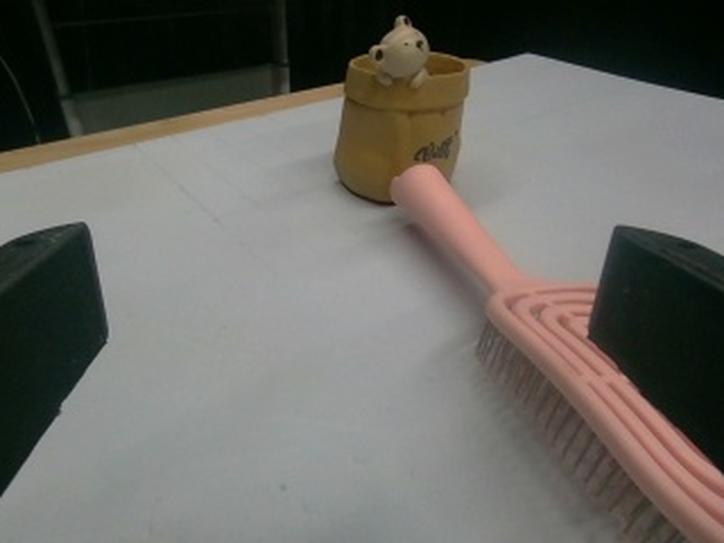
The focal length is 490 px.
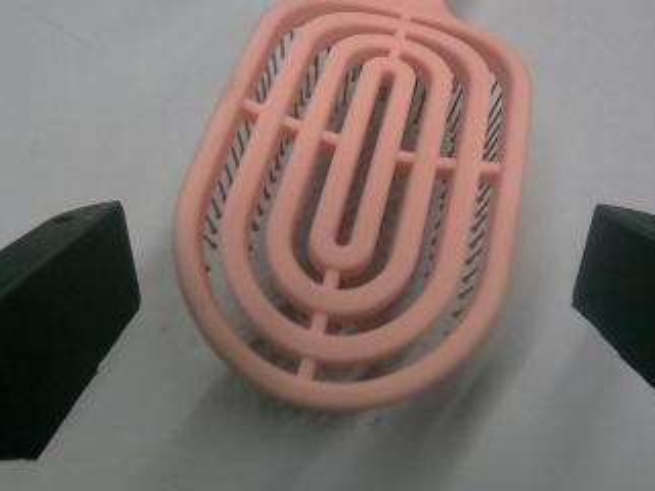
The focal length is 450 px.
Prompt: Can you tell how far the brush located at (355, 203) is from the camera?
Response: Approximately 0.108 m

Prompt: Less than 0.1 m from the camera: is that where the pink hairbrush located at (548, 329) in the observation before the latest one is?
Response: No

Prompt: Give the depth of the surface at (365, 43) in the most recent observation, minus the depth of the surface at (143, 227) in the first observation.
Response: -0.163 m

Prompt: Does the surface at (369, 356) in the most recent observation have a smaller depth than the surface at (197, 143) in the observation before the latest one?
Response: Yes

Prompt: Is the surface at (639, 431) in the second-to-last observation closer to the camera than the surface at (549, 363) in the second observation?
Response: No

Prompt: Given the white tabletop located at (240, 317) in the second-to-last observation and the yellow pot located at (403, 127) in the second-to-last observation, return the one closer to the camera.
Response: The white tabletop

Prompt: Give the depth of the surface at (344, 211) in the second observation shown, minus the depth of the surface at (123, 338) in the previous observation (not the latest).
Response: -0.103 m

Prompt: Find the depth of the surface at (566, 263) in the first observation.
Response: Approximately 0.273 m

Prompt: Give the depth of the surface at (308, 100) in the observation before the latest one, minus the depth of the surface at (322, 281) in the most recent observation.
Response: 0.449 m

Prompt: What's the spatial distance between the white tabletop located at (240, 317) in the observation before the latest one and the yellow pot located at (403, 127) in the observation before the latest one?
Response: Approximately 0.148 m

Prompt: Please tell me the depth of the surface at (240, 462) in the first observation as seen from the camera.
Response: Approximately 0.165 m

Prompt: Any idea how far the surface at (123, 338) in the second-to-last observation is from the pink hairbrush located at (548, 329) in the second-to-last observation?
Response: Approximately 0.175 m

